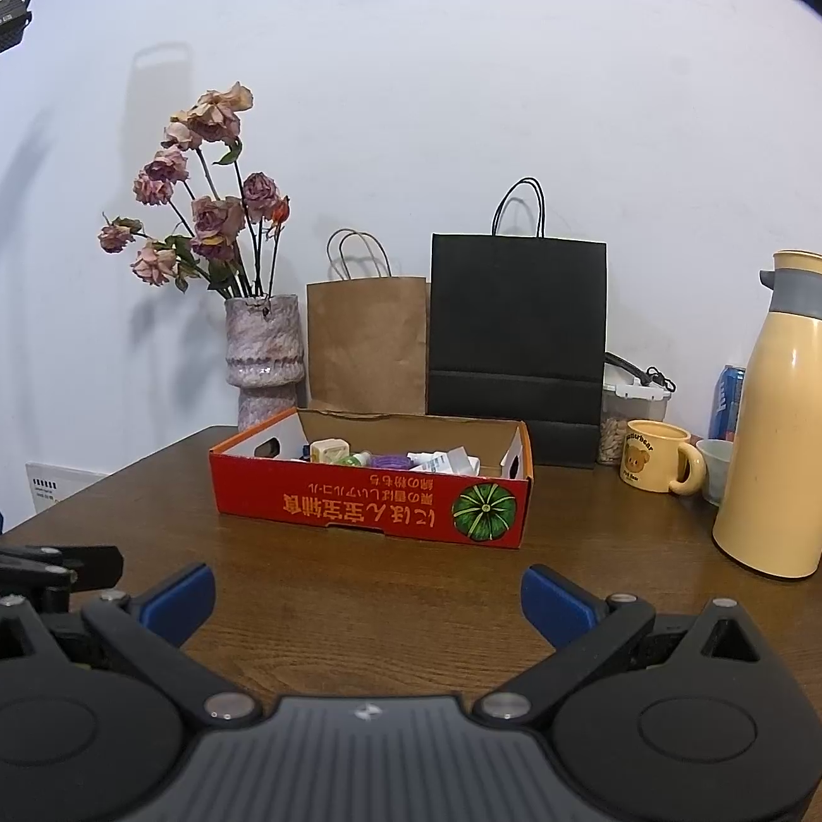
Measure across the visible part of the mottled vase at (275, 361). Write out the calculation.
Real size ≈ 12.8 cm
Opposite edges: (227, 364), (304, 360)
Size in pixels = √((304 − 227)² + (364 − 360)²) = 77 px
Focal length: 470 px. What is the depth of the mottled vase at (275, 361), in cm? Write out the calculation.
Depth = focal length × real size ÷ size in pixels = 470 × 12.8 ÷ 77 = 78.1 cm
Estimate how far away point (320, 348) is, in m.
0.770
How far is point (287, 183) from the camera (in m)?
0.741
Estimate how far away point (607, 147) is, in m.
0.579
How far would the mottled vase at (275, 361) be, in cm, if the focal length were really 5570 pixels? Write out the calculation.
Depth = focal length × real size ÷ size in pixels = 5570 × 12.8 ÷ 77 = 925.9 cm
